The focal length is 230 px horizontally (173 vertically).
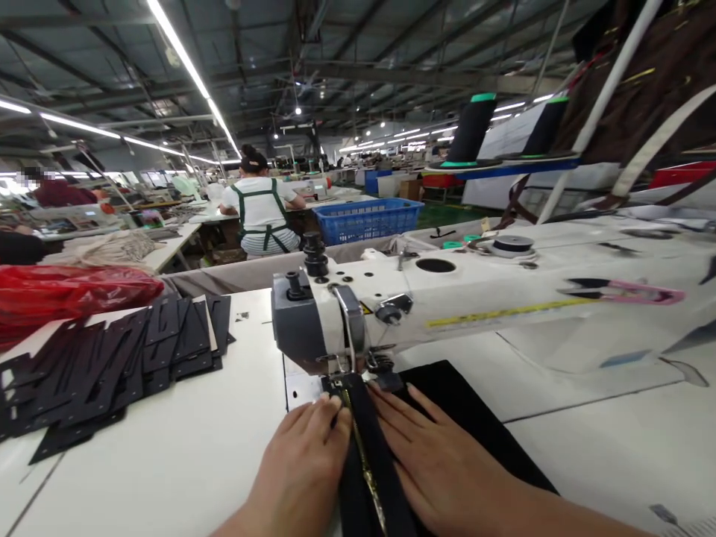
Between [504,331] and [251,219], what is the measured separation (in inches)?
54.36

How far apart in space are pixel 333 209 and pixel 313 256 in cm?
168.1

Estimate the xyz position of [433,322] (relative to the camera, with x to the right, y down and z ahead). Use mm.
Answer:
(58, 57, 199)

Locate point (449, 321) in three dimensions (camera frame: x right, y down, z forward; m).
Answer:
(0.070, 0.056, 0.203)

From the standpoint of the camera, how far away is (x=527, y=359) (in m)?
0.368

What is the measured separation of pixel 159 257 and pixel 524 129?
1.374m

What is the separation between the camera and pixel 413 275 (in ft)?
0.636

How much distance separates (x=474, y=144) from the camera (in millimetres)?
454

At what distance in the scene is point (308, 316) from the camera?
163 millimetres

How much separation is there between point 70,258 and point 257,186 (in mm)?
995

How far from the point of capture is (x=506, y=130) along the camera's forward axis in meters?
0.607

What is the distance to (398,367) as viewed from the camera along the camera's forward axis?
1.101ft

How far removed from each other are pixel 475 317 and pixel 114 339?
561 millimetres

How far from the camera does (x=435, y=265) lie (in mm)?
211

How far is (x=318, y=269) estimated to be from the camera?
18.9cm

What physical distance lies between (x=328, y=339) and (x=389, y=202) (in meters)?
1.935

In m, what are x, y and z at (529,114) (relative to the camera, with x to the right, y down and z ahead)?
(0.373, -0.460, 0.603)

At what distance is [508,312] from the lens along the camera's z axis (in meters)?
0.215
